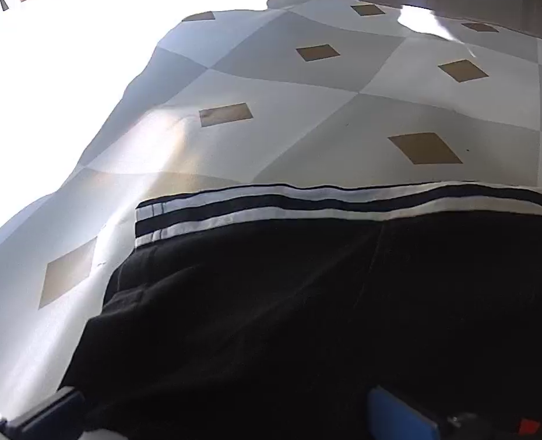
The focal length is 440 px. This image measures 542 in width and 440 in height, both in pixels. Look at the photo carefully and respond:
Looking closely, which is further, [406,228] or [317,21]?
[317,21]

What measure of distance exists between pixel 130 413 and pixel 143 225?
4.87 inches

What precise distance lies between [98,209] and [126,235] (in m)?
0.06

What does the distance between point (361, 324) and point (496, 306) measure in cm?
6.0

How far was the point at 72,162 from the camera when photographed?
0.35 m

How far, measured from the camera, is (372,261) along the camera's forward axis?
0.19 m

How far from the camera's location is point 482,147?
0.30 meters

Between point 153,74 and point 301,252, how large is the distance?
330mm

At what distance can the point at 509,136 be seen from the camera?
313 mm

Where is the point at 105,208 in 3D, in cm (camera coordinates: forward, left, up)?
(29.6, 11.8, 1.1)

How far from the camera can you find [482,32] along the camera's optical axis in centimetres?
50.9

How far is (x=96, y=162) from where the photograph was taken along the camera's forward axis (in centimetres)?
34.7

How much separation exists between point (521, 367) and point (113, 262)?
8.52 inches

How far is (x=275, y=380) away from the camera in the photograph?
0.15 meters

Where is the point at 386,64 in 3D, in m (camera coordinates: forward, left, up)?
(0.440, -0.126, 0.171)

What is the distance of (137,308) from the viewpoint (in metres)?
0.17

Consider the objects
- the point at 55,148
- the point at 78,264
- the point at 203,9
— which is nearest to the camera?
the point at 78,264

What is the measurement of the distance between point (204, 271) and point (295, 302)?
0.153ft

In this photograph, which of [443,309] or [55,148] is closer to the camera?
[443,309]

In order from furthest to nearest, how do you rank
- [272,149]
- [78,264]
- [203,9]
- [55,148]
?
[203,9] > [55,148] > [272,149] > [78,264]

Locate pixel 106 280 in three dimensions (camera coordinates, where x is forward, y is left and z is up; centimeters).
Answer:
(22.9, 9.2, -3.2)

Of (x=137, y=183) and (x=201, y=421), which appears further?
(x=137, y=183)

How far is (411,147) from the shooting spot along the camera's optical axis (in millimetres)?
292
